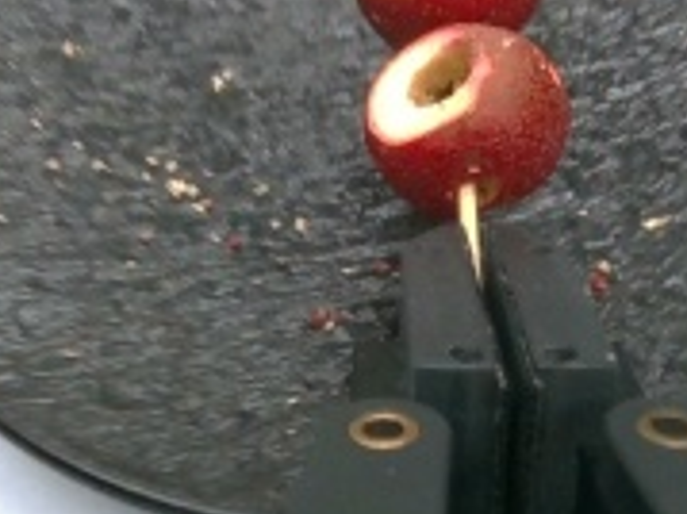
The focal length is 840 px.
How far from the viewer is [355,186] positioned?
171mm

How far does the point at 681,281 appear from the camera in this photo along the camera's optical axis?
15.1 centimetres

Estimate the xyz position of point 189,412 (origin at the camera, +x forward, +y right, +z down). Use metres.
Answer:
(0.134, -0.024, 0.025)

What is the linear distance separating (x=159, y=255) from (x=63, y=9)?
70 mm

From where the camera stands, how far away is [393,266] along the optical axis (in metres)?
0.160

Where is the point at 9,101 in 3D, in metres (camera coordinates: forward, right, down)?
(0.174, -0.068, -0.032)

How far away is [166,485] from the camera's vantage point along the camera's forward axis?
123 millimetres

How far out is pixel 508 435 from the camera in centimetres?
8.1

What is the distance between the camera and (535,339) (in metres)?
0.080

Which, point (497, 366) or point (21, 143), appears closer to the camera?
point (497, 366)

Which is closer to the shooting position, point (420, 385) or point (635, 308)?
point (420, 385)

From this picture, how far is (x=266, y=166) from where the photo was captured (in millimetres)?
173

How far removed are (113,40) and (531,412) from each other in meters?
0.147

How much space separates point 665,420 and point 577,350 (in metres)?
0.011

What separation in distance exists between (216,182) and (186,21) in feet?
0.158

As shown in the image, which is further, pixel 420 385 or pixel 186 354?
pixel 186 354

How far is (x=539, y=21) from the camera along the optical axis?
0.199 m

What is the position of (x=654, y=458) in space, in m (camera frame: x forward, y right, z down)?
(0.064, 0.024, 0.016)

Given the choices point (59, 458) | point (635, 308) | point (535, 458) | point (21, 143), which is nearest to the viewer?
point (535, 458)

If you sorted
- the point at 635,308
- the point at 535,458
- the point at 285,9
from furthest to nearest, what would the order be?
the point at 285,9
the point at 635,308
the point at 535,458

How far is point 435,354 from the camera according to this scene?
0.079m

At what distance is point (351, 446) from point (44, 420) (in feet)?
0.251

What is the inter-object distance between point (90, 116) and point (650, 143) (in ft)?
0.388
